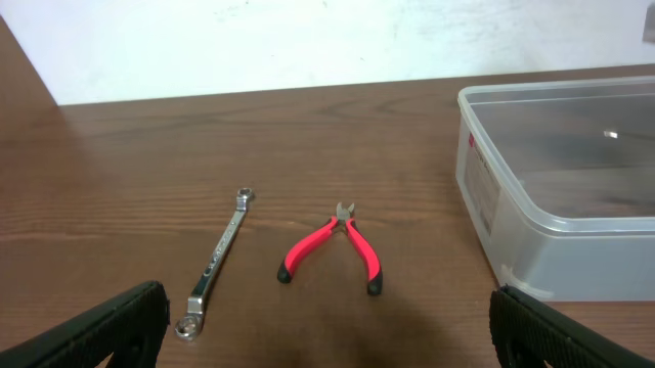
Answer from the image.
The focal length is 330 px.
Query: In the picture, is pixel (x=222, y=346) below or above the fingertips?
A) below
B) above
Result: A
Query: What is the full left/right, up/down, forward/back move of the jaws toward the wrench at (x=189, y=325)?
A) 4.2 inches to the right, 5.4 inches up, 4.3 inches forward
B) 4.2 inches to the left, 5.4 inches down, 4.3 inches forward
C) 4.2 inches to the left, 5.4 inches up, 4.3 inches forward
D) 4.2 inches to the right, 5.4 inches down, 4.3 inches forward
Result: B
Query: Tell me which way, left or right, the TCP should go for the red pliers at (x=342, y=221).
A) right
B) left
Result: A
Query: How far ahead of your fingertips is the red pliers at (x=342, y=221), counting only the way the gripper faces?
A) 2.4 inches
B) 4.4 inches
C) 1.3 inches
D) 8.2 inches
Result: D
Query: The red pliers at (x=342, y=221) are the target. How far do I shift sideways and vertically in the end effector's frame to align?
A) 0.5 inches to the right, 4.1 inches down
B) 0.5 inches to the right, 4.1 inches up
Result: A
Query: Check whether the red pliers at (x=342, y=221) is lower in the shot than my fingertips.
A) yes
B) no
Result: B
